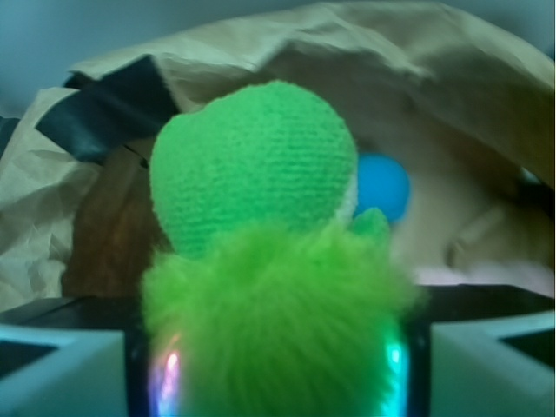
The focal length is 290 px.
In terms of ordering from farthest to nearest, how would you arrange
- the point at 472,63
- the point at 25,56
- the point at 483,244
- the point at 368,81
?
1. the point at 25,56
2. the point at 483,244
3. the point at 368,81
4. the point at 472,63

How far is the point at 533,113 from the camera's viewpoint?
0.10m

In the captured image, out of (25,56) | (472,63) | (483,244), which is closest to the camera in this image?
(472,63)

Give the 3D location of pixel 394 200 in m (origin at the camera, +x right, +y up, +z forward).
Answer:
(0.069, 0.007, 0.149)

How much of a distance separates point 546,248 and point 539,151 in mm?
72

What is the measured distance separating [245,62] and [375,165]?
0.09 m

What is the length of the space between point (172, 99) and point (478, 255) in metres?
0.18

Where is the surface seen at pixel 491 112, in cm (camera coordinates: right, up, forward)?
(9.9, 4.4, 11.7)

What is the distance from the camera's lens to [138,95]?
0.09 meters

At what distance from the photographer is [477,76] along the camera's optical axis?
0.339 ft

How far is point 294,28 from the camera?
9.6 cm

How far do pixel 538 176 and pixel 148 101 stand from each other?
17.1 cm

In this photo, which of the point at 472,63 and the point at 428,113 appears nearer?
the point at 472,63

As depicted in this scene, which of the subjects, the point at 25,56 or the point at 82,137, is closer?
the point at 82,137

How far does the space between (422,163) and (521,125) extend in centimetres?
6.1

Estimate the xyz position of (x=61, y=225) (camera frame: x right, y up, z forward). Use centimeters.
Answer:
(-6.4, -0.4, 8.7)

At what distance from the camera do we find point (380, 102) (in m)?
0.14

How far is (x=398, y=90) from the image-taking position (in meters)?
0.13

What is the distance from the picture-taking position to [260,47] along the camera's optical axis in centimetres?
9.0

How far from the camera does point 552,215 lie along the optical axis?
145mm

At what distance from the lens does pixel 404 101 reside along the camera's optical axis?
0.14 metres

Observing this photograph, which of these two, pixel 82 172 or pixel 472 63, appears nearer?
pixel 82 172

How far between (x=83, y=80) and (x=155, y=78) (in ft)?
0.07
